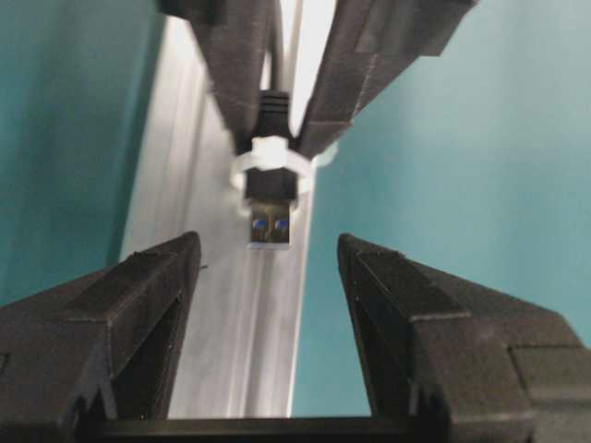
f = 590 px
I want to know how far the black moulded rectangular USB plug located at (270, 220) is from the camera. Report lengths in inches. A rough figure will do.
6 in.
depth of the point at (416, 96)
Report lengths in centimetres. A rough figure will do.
24 cm.
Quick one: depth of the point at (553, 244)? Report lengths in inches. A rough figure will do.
9 in.
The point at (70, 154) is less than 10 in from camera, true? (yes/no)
Yes.
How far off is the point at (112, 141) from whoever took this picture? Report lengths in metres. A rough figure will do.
0.22 m.
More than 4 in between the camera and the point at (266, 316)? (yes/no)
Yes.
